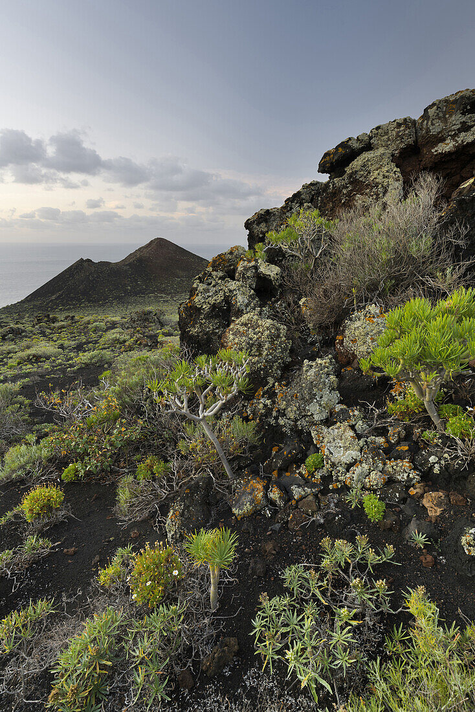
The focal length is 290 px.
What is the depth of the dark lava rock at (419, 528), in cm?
287.1
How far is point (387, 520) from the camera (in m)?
3.02
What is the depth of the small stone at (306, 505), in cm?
347.9
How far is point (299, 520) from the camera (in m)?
3.40
